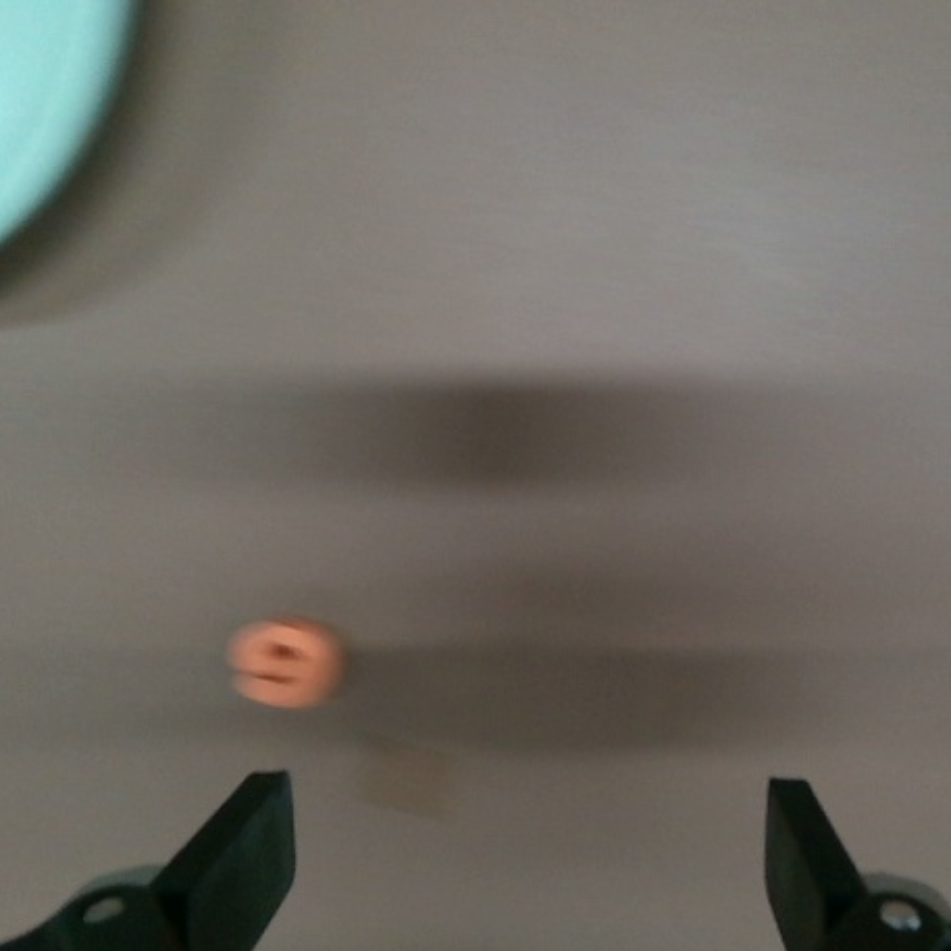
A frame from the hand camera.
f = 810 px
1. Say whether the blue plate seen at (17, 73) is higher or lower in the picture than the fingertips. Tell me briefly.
In the picture, the blue plate seen at (17, 73) appears higher than the fingertips.
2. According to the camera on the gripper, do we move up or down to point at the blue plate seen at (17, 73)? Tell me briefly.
I'd say up.
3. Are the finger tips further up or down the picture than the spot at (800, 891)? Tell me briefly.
In the picture, the finger tips appear further up.
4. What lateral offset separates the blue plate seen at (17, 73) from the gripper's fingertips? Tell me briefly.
Close to 5.3 inches left.
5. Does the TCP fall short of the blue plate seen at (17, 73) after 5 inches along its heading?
no
